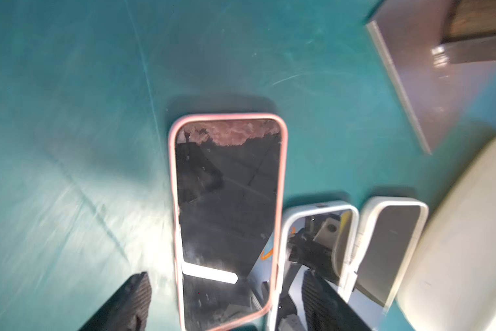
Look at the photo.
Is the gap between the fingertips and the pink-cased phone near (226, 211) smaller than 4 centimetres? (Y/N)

N

